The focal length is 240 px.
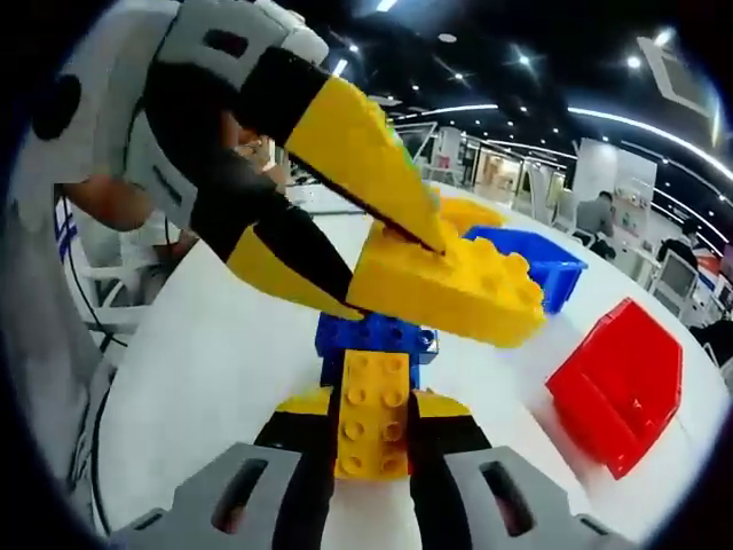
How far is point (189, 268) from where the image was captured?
0.899ft

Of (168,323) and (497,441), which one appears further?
(168,323)

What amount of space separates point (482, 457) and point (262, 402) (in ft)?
0.464

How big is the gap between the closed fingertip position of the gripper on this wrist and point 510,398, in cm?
11.2

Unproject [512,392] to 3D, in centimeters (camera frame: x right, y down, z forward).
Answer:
(11.7, 9.5, 15.9)

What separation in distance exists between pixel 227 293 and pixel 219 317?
0.043 metres

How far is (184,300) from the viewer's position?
0.214 metres

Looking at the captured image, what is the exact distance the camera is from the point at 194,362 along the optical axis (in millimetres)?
150

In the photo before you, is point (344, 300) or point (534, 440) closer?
point (344, 300)

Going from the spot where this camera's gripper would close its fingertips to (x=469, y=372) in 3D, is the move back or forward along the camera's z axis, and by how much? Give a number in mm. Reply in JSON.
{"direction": "forward", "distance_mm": 52}

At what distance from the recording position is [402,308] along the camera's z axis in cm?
7.2

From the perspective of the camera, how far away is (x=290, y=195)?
663 mm

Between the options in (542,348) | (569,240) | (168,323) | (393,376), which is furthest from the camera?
(569,240)

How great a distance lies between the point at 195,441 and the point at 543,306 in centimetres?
37.4

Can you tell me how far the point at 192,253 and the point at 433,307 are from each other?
396 millimetres

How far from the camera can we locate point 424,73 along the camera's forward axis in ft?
9.721

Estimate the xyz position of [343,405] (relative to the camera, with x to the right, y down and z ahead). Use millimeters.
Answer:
(-12, 55, 94)

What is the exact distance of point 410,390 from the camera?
10.3cm

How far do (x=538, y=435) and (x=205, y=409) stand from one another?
0.242 metres

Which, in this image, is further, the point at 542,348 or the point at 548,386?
the point at 542,348

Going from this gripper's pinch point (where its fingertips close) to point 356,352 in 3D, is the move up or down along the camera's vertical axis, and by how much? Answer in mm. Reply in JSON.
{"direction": "up", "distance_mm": 20}

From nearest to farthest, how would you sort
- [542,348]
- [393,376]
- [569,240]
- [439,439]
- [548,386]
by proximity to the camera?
[439,439]
[393,376]
[548,386]
[542,348]
[569,240]

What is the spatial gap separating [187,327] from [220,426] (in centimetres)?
11.7

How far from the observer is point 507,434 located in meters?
0.125

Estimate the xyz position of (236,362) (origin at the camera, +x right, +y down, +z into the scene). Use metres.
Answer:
(-0.106, 0.068, 0.162)

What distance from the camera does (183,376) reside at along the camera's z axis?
0.136m

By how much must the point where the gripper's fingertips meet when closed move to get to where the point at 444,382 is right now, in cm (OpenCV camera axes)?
(4.6, 2.7, 4.3)
